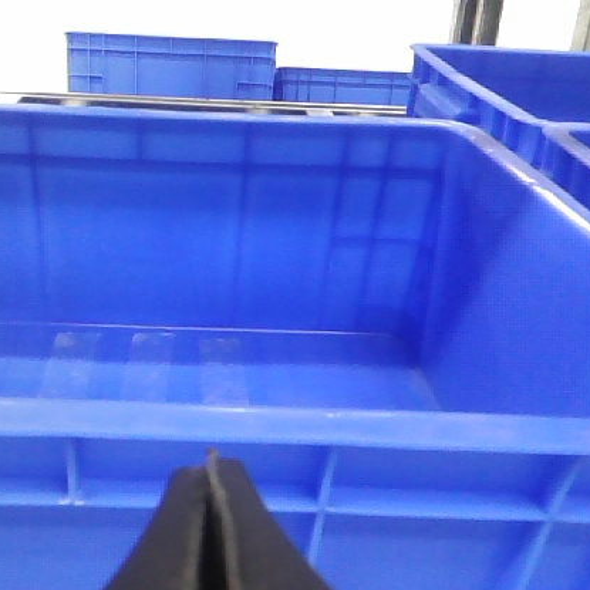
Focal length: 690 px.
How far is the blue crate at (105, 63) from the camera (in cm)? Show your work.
Real span ~ 31.7 cm
Edges: (69, 62), (273, 71)
Span in the image = sqrt((273 - 69)**2 + (71 - 62)**2) = 204 px
Depth = focal length * real span / span in the image = 690 * 31.7 / 204 = 107.2 cm
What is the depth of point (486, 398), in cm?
36.5
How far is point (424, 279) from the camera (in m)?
0.449
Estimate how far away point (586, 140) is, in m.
0.412
